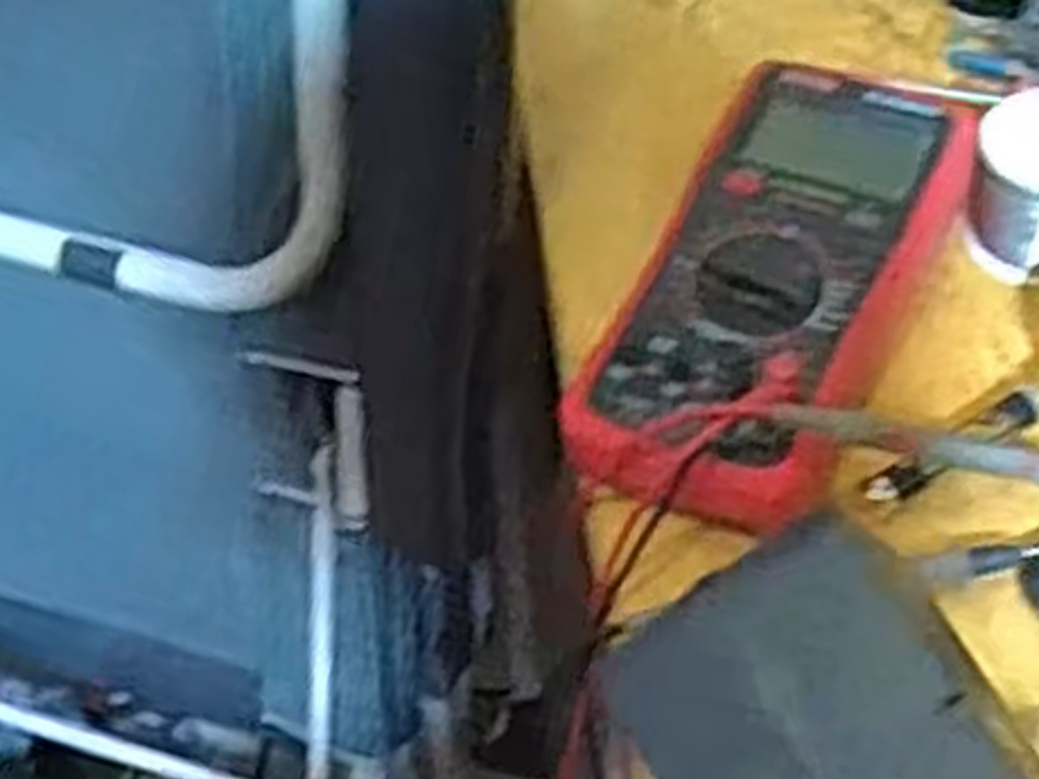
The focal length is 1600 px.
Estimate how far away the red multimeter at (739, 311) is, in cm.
55.2
